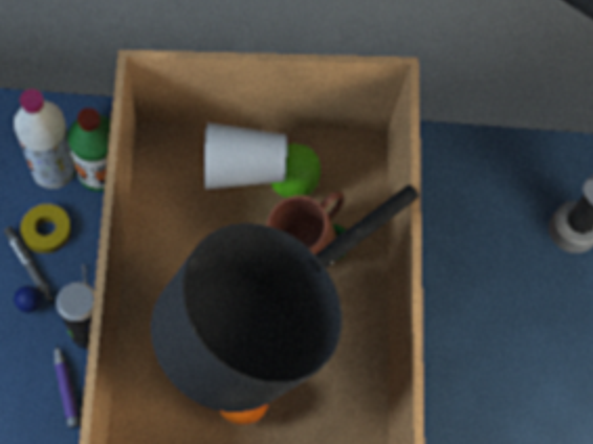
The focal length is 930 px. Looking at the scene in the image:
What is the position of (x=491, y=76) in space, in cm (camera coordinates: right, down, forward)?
(44.1, -32.9, 232.7)

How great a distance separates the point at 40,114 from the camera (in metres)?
1.24

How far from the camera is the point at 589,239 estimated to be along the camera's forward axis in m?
1.37

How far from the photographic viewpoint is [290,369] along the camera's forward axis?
116.7 cm

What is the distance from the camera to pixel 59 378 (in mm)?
1240

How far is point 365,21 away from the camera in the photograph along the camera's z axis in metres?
2.37

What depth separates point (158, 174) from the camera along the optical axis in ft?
4.58

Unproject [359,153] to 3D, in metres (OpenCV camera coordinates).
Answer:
(0.088, -0.097, 1.436)

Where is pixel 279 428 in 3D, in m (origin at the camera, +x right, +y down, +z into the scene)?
(-0.022, 0.279, 1.250)

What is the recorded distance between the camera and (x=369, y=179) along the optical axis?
4.659 feet

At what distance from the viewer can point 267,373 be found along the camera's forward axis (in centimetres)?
114.9

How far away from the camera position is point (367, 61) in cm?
130.4
